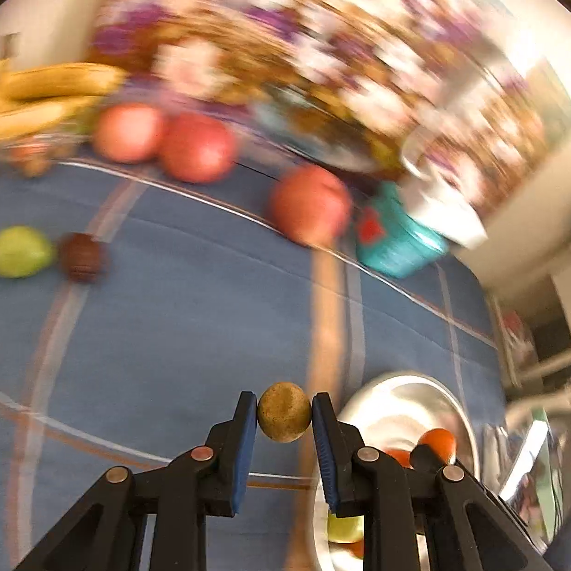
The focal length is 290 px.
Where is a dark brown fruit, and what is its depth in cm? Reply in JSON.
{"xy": [82, 257], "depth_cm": 15.5}
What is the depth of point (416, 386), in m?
0.24
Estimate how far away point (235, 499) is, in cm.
6.6
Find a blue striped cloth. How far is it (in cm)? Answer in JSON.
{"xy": [184, 323], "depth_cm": 19.4}
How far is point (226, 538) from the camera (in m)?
0.15
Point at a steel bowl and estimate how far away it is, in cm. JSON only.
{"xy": [397, 406], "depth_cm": 24.6}
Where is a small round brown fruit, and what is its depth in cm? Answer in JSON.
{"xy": [284, 412], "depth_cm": 11.4}
